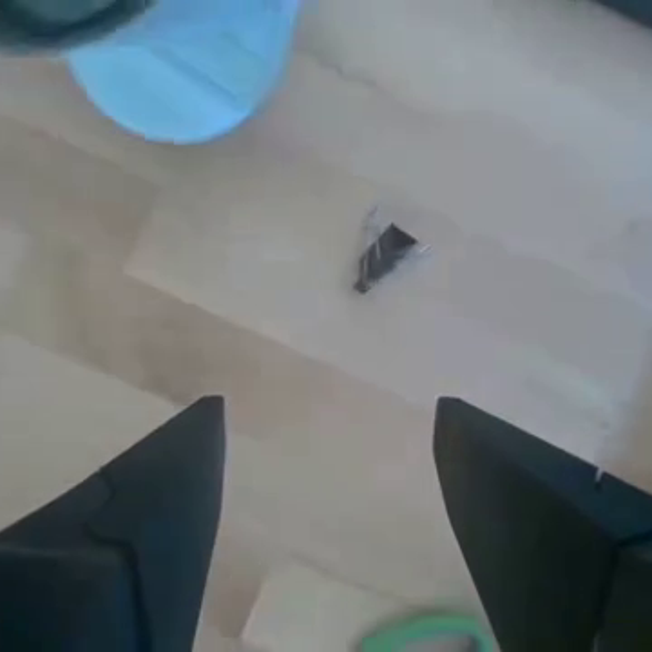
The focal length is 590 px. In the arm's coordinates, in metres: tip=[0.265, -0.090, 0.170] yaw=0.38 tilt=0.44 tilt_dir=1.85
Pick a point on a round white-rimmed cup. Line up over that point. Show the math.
Round white-rimmed cup: at (180, 66)
Spot straight below the gripper: (292, 392)
Gap right in the picture ~ -0.056 m
Gap up in the picture ~ 0.158 m
Picture right, in the arm's axes = (cos(yaw), sin(yaw)) = (cos(0.38), sin(0.38)) = (0.929, 0.371)
Picture up, in the arm's axes = (-sin(yaw), cos(yaw)) = (-0.371, 0.929)
Move = gap right * picture right + gap up * picture up = -0.056 * (0.929, 0.371) + 0.158 * (-0.371, 0.929) = (-0.111, 0.126) m
Target = tip + move = (0.265, -0.090) + (-0.111, 0.126) = (0.154, 0.036) m
Distance to move = sqrt((-0.111)**2 + 0.126**2) = 0.168 m
Lined up already (within 0.02 m)? 0.168 >= 0.02, so no
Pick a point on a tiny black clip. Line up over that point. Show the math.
Tiny black clip: at (384, 254)
Spot straight below the gripper: (292, 392)
Gap right in the picture ~ 0.047 m
Gap up in the picture ~ 0.069 m
Picture right, in the arm's axes = (cos(yaw), sin(yaw)) = (cos(0.38), sin(0.38)) = (0.929, 0.371)
Picture up, in the arm's axes = (-sin(yaw), cos(yaw)) = (-0.371, 0.929)
Move = gap right * picture right + gap up * picture up = 0.047 * (0.929, 0.371) + 0.069 * (-0.371, 0.929) = (0.018, 0.082) m
Target = tip + move = (0.265, -0.090) + (0.018, 0.082) = (0.283, -0.008) m
Distance to move = sqrt(0.018**2 + 0.082**2) = 0.084 m
Lined up already (within 0.02 m)? 0.084 >= 0.02, so no
